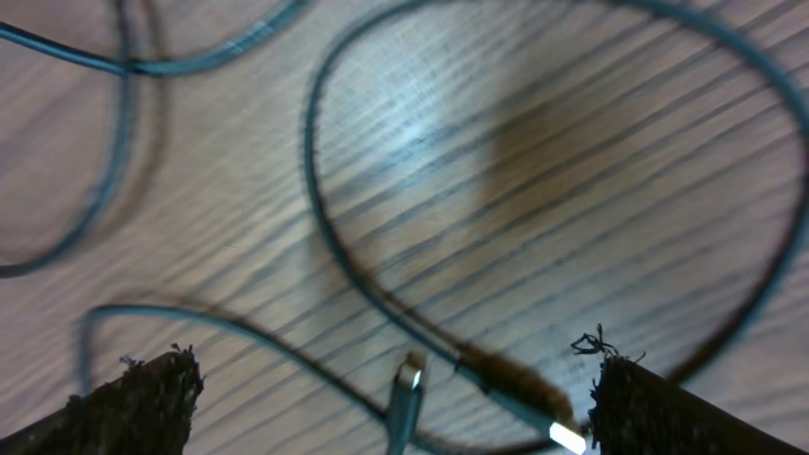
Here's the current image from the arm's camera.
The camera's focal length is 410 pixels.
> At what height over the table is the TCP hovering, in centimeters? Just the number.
5.3
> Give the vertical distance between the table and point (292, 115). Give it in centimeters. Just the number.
0.0
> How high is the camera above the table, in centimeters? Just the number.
13.6
